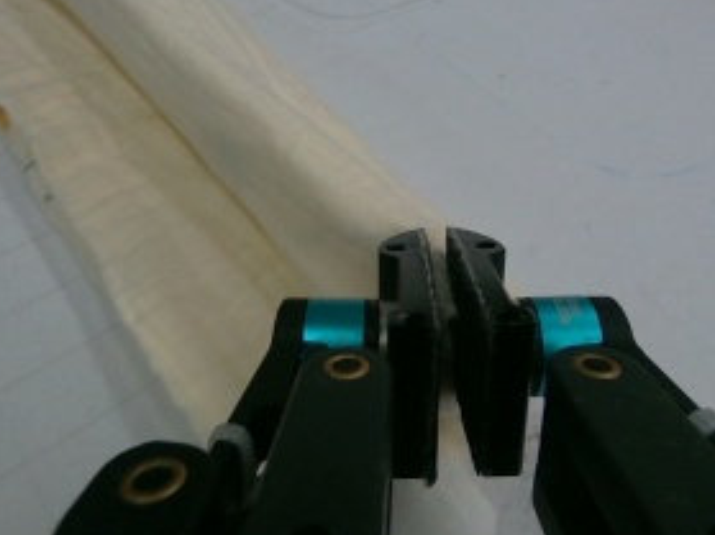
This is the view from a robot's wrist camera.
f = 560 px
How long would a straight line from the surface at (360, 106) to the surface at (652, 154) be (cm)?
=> Approx. 10.4 cm.
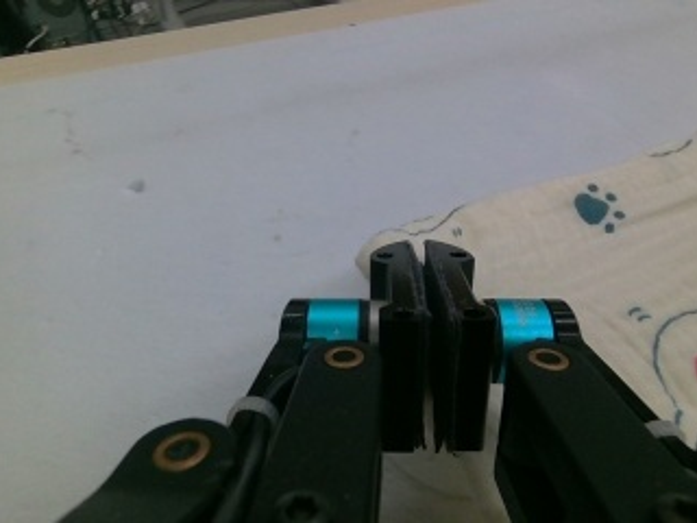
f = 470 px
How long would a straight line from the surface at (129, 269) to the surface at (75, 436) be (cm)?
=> Approx. 5.2 cm.
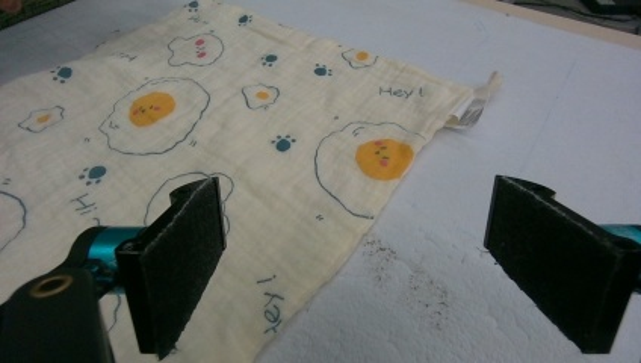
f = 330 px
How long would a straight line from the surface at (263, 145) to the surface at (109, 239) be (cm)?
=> Approx. 14.8 cm.
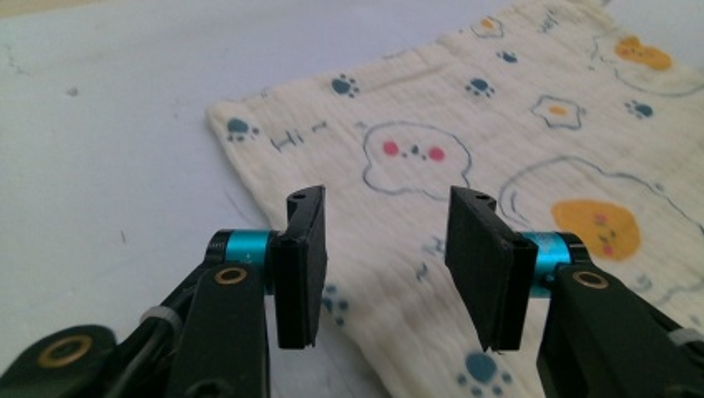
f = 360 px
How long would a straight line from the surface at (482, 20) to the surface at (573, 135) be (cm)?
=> Approx. 12.3 cm.
